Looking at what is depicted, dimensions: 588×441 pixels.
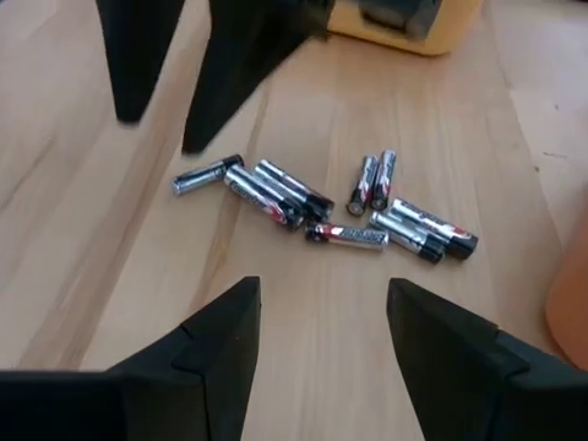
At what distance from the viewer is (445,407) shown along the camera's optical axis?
0.076m

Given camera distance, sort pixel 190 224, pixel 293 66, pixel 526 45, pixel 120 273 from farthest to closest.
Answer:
pixel 526 45 > pixel 293 66 > pixel 190 224 > pixel 120 273

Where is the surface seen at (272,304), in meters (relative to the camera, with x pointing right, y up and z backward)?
(-0.010, -0.039, -0.186)

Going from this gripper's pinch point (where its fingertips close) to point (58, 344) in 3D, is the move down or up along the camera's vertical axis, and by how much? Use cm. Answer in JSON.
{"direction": "down", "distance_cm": 3.3}

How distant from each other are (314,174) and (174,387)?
0.201m

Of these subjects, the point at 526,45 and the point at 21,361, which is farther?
the point at 526,45

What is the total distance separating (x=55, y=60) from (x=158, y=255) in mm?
185

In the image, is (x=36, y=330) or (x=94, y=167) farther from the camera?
(x=94, y=167)

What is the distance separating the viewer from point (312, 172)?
0.241 metres

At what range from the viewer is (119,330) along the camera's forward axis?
170 mm

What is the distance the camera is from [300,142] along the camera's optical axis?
0.255 metres

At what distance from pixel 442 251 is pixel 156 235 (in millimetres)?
147

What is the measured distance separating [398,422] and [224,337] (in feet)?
0.404

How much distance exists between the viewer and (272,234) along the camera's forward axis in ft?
0.688

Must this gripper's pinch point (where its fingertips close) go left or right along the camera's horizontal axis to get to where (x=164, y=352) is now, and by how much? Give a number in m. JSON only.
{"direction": "left", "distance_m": 0.030}

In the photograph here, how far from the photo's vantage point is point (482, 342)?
69mm

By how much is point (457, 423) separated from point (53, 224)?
199 mm

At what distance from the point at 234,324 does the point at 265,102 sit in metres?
0.225

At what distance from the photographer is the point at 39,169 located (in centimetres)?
21.7

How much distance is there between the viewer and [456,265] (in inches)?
8.34

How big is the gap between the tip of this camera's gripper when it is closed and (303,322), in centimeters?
7.8

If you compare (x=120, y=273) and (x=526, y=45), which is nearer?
(x=120, y=273)

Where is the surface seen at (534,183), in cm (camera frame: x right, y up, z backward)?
(15.5, 2.4, -25.8)

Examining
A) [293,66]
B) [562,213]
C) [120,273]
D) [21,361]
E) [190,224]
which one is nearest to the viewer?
[21,361]

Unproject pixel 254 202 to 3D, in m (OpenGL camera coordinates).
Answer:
(-0.022, 0.010, -0.219)

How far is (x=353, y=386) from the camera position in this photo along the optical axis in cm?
16.7

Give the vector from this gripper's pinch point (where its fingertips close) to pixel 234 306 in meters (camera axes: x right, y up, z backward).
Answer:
(-0.021, 0.001, 0.026)
